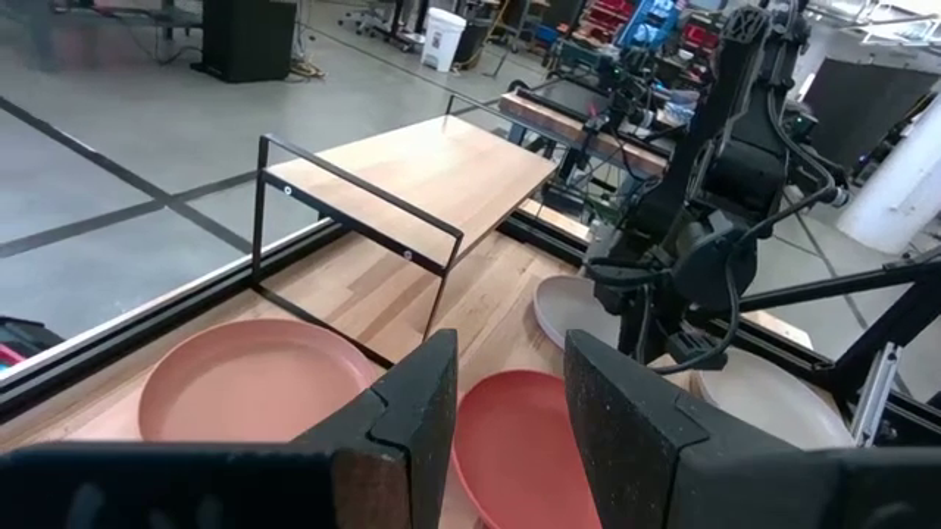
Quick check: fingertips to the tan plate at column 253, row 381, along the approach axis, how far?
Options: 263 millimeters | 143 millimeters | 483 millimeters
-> 263 millimeters
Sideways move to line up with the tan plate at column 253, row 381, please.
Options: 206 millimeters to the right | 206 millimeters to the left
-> 206 millimeters to the left
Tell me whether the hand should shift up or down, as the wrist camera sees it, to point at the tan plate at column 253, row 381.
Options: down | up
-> down
